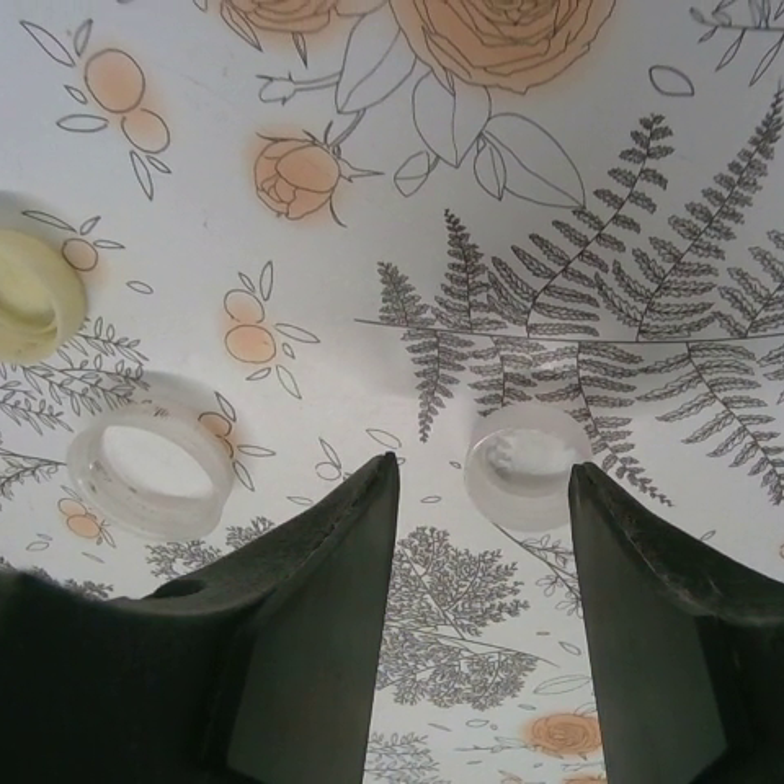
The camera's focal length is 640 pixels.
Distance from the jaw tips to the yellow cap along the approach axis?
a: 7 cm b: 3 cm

b

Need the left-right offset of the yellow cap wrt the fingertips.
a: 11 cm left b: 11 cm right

a

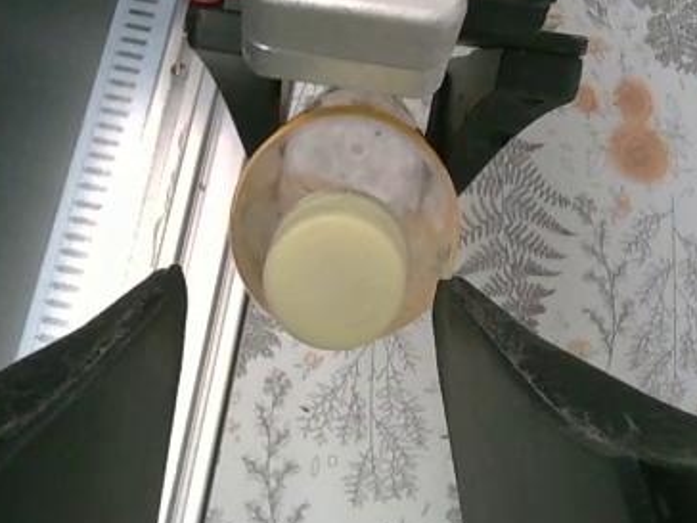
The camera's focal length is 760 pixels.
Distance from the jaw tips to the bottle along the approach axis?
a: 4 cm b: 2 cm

a

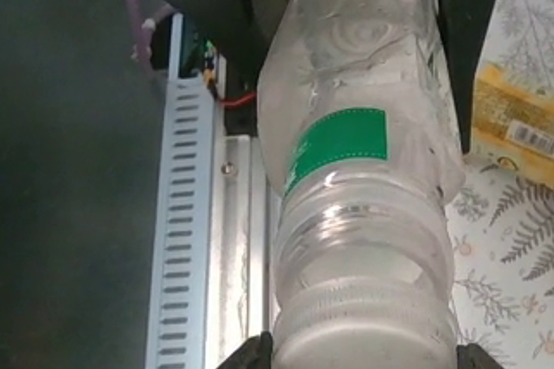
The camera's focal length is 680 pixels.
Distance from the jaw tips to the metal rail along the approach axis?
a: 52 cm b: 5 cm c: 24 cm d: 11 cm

c

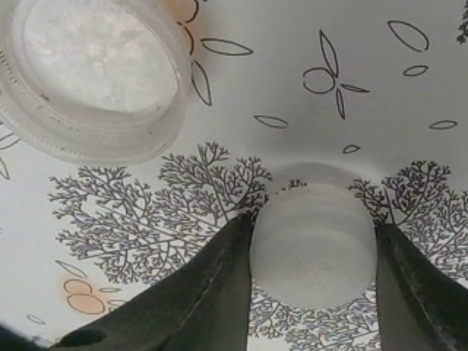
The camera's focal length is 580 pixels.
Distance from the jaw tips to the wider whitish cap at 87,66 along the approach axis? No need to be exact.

1 cm.

